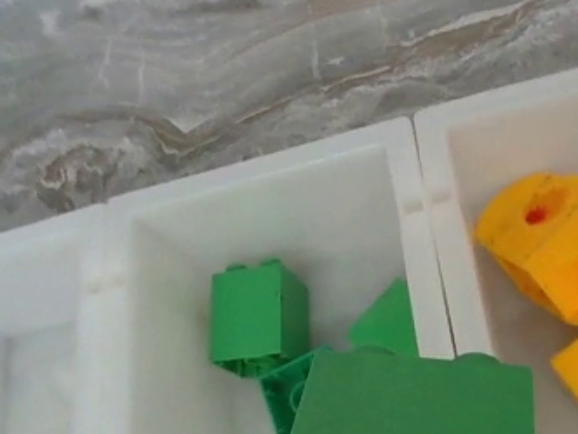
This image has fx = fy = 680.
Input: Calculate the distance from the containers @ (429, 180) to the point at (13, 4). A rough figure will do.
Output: 37 cm
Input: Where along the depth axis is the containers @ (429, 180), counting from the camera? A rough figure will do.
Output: 22 cm
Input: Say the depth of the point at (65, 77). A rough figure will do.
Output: 44 cm
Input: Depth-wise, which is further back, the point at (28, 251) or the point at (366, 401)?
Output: the point at (28, 251)
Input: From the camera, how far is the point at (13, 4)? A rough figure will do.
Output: 49 cm
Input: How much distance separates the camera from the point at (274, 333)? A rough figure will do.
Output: 27 cm
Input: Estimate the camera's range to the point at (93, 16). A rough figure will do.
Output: 46 cm
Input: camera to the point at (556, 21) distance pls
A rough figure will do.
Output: 32 cm
